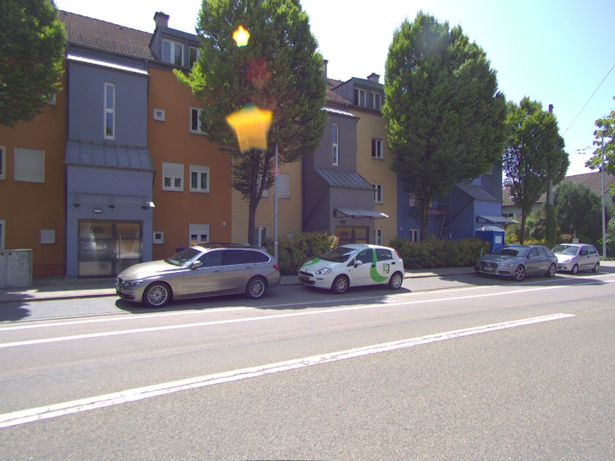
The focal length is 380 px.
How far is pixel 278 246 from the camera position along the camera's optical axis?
611 inches

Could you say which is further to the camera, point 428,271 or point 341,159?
point 341,159

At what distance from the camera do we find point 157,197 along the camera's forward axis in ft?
55.1

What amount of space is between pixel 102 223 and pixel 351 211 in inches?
421

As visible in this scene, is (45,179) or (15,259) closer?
(15,259)

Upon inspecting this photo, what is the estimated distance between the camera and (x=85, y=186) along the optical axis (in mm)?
13090

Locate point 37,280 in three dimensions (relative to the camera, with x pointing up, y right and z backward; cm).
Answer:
(-156, -878, -1182)

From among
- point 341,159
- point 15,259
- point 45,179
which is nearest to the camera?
point 15,259

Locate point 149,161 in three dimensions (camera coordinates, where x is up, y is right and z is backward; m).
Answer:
(2.96, -7.08, -16.60)

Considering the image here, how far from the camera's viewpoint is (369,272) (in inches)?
511

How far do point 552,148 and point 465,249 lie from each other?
10.8 metres

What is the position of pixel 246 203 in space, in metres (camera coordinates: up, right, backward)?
(1.12, -2.67, -16.34)

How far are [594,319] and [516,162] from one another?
22.9 metres

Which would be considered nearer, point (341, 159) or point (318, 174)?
point (318, 174)

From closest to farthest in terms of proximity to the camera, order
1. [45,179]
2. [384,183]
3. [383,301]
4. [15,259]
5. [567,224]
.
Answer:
[383,301] → [15,259] → [45,179] → [384,183] → [567,224]

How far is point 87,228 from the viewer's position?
13156mm

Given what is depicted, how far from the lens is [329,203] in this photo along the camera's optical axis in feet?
61.8

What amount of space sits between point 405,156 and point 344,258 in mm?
10341

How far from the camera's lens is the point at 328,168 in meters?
20.4

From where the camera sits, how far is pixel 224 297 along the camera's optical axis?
10.4 metres

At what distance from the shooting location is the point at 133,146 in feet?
49.9

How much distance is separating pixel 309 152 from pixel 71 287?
517 inches

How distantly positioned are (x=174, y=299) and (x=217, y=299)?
1.13 metres
